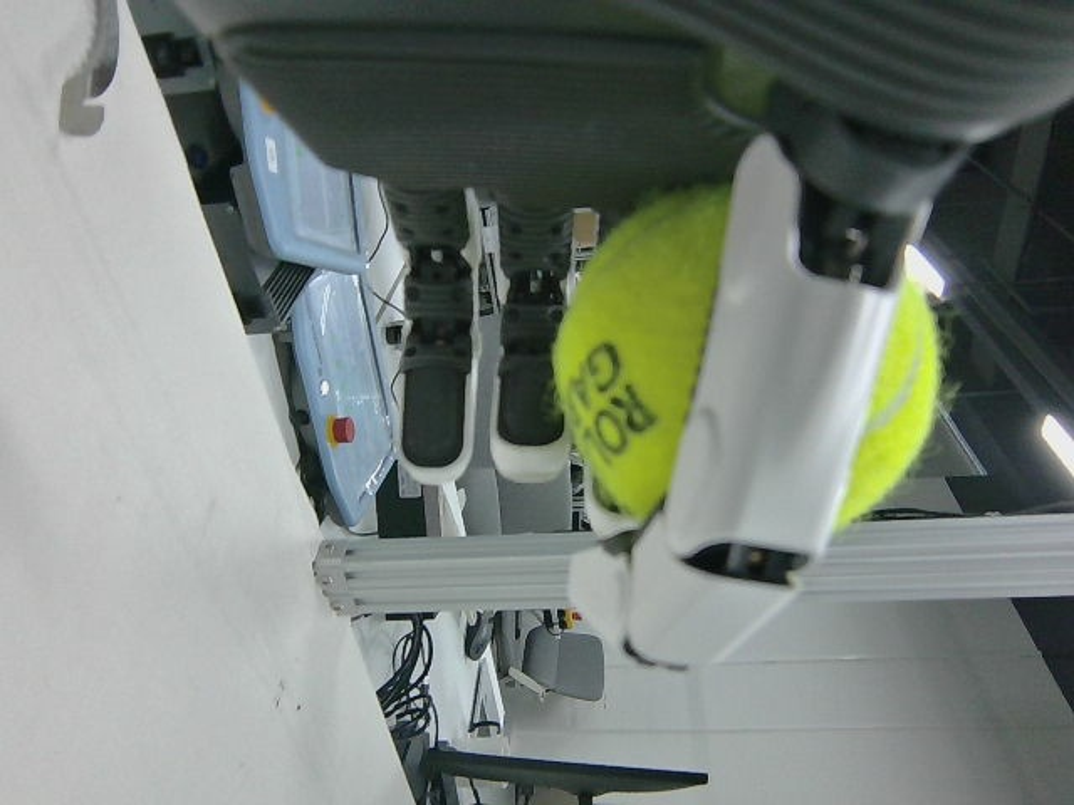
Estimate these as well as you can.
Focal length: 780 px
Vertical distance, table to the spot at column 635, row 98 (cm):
28.3
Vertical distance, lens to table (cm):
28.2
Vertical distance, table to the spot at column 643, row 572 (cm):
28.1
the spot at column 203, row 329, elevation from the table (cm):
0.0
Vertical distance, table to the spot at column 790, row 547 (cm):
29.8
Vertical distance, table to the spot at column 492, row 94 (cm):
26.8
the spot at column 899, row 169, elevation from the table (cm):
30.7
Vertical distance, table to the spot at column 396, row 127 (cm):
25.5
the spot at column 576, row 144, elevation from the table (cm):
27.6
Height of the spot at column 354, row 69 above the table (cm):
25.3
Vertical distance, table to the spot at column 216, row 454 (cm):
0.0
